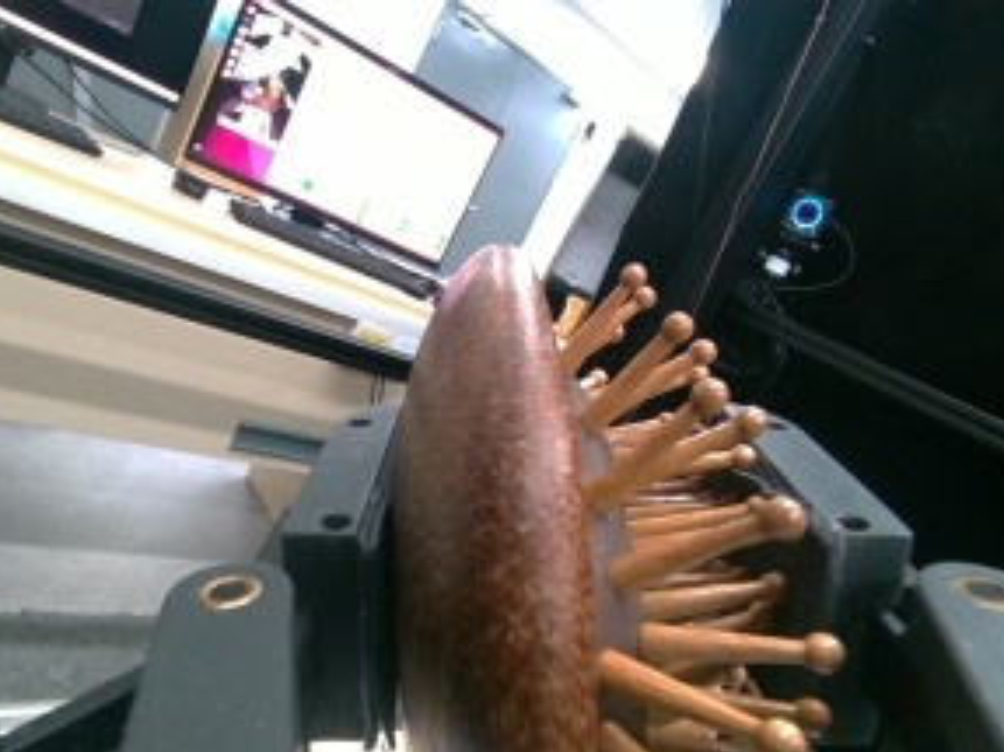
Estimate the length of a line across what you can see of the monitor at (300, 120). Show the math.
Actual size ≈ 60.7 cm
Edges: (209, 74), (465, 203)
Apparent size = √((465 − 209)² + (203 − 74)²) = 287 px
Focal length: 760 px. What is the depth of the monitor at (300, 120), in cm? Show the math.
Depth = focal length × actual size ÷ apparent size = 760 × 60.7 ÷ 287 = 160.7 cm
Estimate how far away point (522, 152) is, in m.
4.934
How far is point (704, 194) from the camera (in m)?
1.348
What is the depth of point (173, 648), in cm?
6.5
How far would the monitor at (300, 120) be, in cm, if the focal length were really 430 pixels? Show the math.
Depth = focal length × actual size ÷ apparent size = 430 × 60.7 ÷ 287 = 90.9 cm
